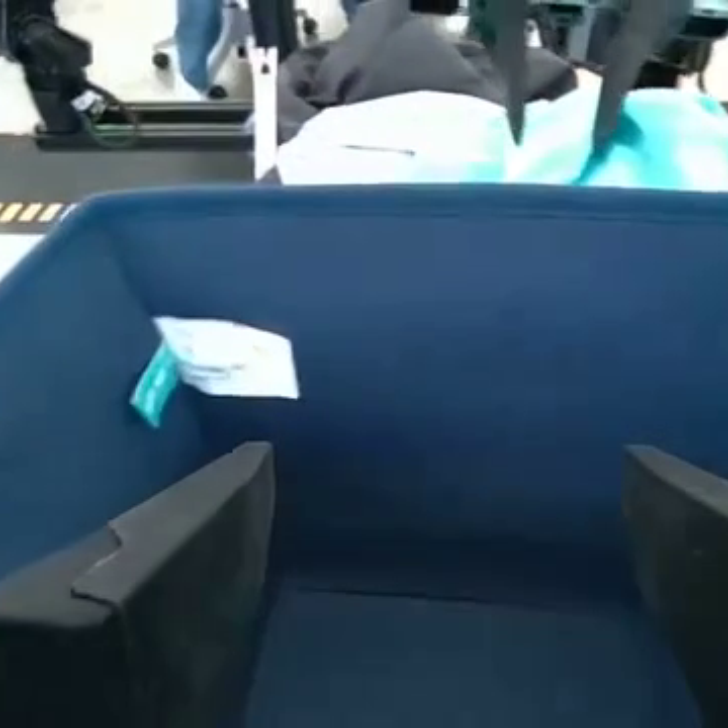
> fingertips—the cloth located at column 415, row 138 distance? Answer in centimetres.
40.7
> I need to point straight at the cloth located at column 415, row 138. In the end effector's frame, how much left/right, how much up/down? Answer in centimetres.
right 0.5, then up 4.2
